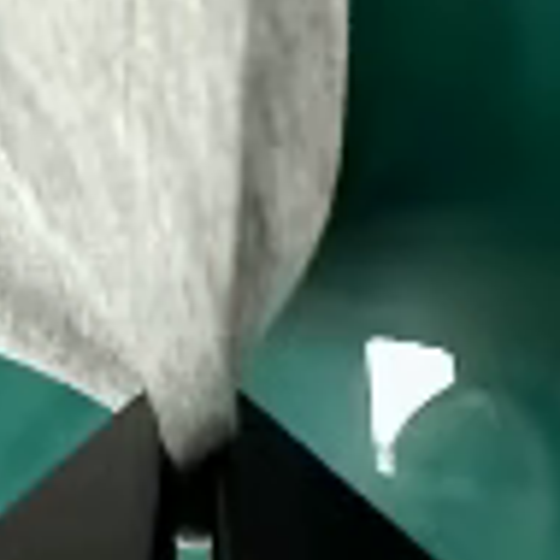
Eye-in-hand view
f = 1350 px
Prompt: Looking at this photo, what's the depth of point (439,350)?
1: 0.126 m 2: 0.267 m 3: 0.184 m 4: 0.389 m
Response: 3

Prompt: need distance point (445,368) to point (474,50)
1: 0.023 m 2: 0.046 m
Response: 2

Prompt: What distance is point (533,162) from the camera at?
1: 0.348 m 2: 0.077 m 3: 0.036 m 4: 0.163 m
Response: 4

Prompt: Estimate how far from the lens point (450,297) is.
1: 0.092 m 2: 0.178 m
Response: 2

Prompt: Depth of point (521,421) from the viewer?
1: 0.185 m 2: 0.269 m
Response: 1

